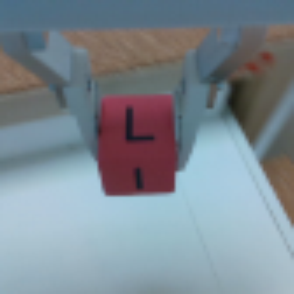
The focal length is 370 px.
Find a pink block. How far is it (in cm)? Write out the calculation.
Location: (138, 152)
Endpoints: (99, 145), (173, 145)
Size in pixels = 173 - 99 = 74 px
True size ~ 3.3 cm
Distance = focal length * true size / size in pixels = 370 * 3.3 / 74 = 16.5 cm
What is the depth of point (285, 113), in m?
0.453
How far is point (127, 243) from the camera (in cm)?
33.2
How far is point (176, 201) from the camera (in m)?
0.358
